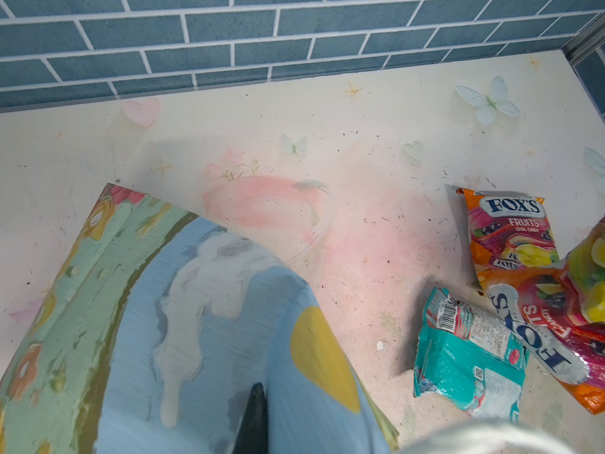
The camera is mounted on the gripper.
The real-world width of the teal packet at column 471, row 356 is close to 14.1 cm.
